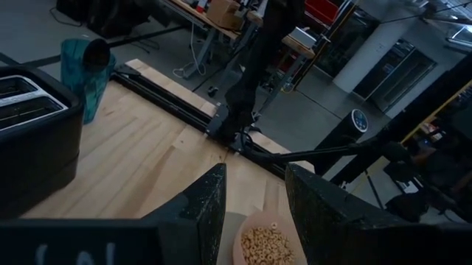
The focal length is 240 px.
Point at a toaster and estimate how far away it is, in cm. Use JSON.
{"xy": [41, 109], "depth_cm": 30.4}
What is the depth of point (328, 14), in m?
3.637
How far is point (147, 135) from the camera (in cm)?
59.0
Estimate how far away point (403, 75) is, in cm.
544.3
